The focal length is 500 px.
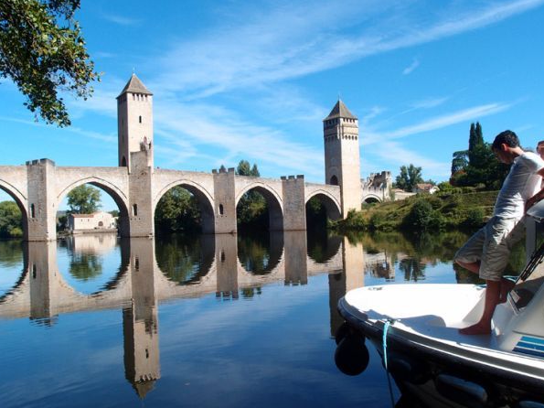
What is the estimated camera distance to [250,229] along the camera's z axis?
5034 cm

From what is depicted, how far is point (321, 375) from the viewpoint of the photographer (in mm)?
5236

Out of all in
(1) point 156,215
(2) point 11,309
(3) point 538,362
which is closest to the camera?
(3) point 538,362

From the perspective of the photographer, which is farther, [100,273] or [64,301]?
[100,273]

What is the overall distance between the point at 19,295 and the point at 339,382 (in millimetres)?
8607

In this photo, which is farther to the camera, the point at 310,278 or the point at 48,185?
the point at 48,185

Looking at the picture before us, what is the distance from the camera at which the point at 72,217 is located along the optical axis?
225ft

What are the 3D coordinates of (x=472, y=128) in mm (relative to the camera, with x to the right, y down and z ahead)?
(27665, -10427, 69060)

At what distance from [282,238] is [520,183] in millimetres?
30545

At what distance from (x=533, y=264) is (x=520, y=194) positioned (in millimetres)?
566

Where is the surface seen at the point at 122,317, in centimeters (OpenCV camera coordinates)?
(-248, 188, 824)

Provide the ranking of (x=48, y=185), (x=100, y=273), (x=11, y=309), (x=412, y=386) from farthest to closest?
(x=48, y=185)
(x=100, y=273)
(x=11, y=309)
(x=412, y=386)

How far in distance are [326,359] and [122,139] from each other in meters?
36.8

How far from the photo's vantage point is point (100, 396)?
15.7 feet

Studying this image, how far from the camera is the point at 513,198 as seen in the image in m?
3.99

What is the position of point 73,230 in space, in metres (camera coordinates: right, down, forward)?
(-25.93, 3.52, 64.93)

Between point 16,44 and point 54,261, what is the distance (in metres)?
14.9

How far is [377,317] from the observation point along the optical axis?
4521 mm

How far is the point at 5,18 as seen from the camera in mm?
6254

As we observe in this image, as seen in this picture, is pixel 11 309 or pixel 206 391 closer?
pixel 206 391

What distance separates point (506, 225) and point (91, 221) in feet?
238

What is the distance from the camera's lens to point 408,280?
11574 millimetres

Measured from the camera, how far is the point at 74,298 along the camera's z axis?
10.3 metres
